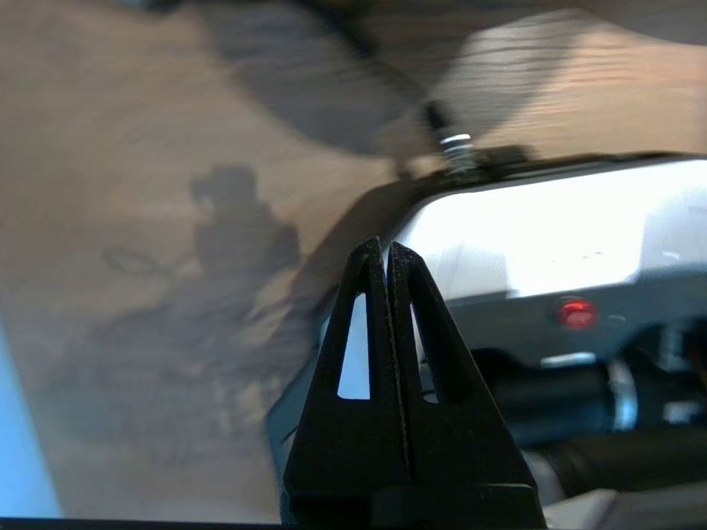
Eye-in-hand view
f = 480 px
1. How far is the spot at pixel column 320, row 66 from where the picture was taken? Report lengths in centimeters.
Close to 54.3 centimeters.
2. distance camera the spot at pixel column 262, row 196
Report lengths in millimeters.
Roughly 588 millimeters from the viewpoint.
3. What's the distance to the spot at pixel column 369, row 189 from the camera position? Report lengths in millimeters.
I'd estimate 605 millimeters.
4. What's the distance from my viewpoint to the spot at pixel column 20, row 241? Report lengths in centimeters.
59.9 centimeters.
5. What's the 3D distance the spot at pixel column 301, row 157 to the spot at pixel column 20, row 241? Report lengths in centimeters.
Approximately 38.0 centimeters.
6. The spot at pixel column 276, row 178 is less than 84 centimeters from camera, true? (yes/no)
Yes.
